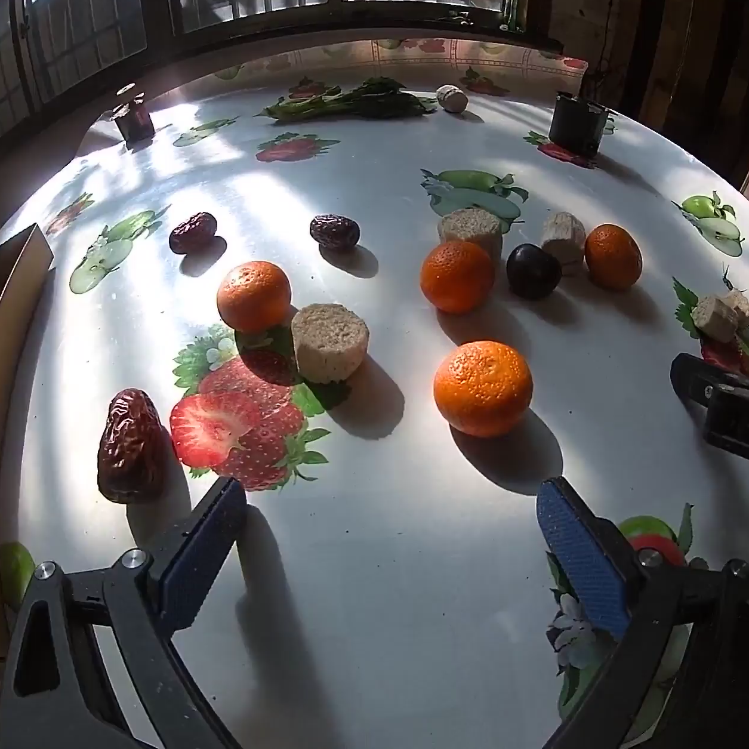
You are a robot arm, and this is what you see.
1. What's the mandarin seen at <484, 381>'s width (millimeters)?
32 millimeters.
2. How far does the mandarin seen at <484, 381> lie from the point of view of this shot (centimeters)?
11.2 centimeters.
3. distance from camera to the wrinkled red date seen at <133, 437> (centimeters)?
10.1 centimeters.
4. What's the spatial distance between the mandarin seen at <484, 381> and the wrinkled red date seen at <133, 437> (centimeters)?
11.9 centimeters.
